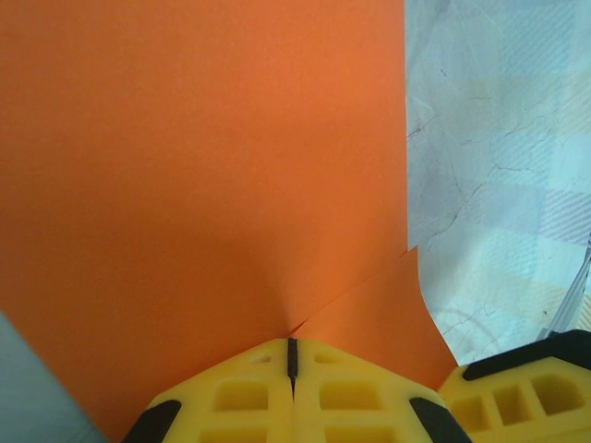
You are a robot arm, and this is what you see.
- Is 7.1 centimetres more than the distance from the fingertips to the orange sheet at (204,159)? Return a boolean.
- true
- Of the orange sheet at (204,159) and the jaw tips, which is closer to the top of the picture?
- the orange sheet at (204,159)
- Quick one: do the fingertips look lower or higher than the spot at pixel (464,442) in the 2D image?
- higher
